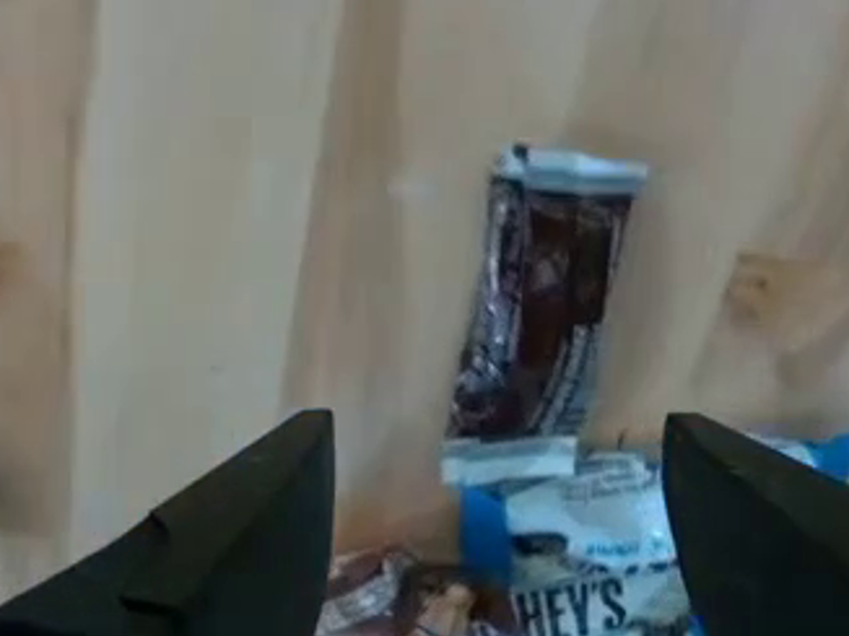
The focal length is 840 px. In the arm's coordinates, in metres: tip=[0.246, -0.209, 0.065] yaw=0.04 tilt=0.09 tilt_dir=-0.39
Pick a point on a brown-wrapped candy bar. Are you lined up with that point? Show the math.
Brown-wrapped candy bar: at (536, 299)
Spot straight below the gripper: (446, 265)
Gap right in the picture ≈ 0.017 m
Gap up in the picture ≈ -0.005 m
Picture right, in the arm's axes = (cos(yaw), sin(yaw)) = (cos(0.04), sin(0.04)) = (0.999, 0.040)
Picture up, in the arm's axes = (-sin(yaw), cos(yaw)) = (-0.040, 0.999)
Move = gap right × picture right + gap up × picture up = 0.017 × (0.999, 0.040) + (-0.005) × (-0.040, 0.999) = (0.017, -0.004) m
Target = tip + move = (0.246, -0.209) + (0.017, -0.004) = (0.263, -0.213) m
Distance to move = √(0.017² + (-0.004)²) = 0.017 m
Lined up (within 0.02 m)? 0.017 < 0.02, so yes
